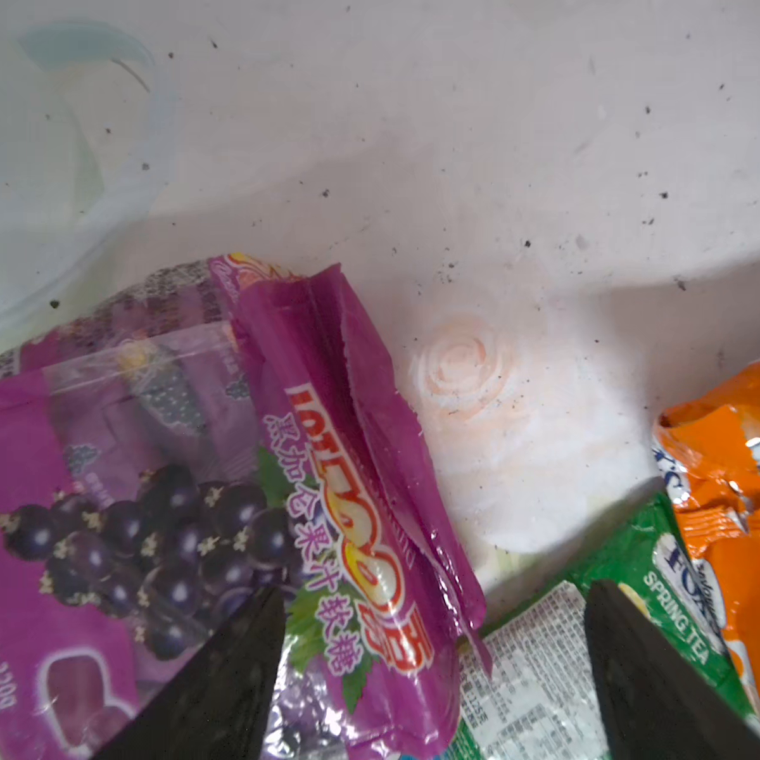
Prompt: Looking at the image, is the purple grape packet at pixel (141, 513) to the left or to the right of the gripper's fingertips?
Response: left

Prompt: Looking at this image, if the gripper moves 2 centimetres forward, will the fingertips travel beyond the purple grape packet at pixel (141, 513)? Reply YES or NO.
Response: NO

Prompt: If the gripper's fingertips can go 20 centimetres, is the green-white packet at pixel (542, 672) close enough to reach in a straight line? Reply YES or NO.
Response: YES

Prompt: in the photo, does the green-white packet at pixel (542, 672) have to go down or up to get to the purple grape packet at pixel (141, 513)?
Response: up

